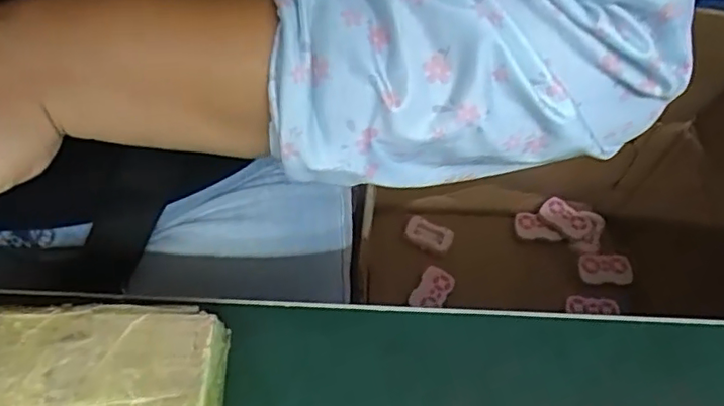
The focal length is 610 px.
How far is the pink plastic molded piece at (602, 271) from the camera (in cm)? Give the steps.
Endpoints: (578, 269), (632, 270)
Physical span: about 9.4 cm
Apparent span = sqrt((632 - 578)^2 + (270 - 269)^2) = 54 px
Depth = focal length * physical span / apparent span = 610 * 9.4 / 54 = 106.2 cm
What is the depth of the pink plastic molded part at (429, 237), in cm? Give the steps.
Endpoints: (405, 225), (451, 245)
Physical span: about 8.7 cm
Apparent span = sqrt((451 - 405)^2 + (245 - 225)^2) = 50 px
Depth = focal length * physical span / apparent span = 610 * 8.7 / 50 = 106.1 cm
